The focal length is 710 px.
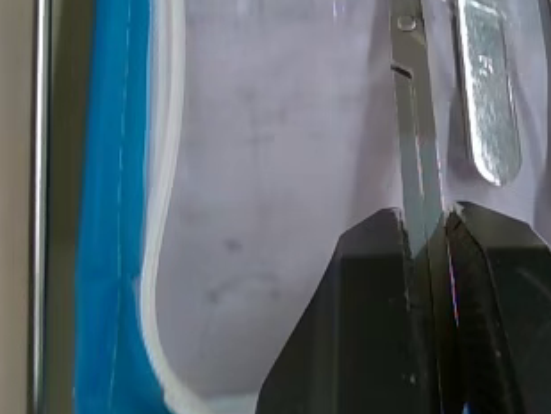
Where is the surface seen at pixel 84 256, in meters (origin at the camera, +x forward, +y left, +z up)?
(0.118, 0.030, -0.008)

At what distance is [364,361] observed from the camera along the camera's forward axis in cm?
6.5

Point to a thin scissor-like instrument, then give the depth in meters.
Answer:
[409, 113], 0.128 meters

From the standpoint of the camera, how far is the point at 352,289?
74 millimetres

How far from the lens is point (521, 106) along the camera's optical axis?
0.13 meters

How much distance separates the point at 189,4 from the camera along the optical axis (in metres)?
0.13

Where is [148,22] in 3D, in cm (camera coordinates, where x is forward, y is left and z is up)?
(13.1, 2.3, 3.4)

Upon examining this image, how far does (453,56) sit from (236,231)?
0.05 m

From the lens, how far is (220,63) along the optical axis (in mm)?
133

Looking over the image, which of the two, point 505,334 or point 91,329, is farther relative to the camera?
point 91,329

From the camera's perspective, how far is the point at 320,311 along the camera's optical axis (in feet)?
0.24

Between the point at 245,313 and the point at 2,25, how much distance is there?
7.1 cm

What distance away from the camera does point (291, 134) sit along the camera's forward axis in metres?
0.13

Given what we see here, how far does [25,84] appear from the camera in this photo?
134 mm

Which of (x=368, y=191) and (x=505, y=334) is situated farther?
(x=368, y=191)

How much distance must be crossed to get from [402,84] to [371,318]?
0.07m

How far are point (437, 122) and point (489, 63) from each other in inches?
0.65
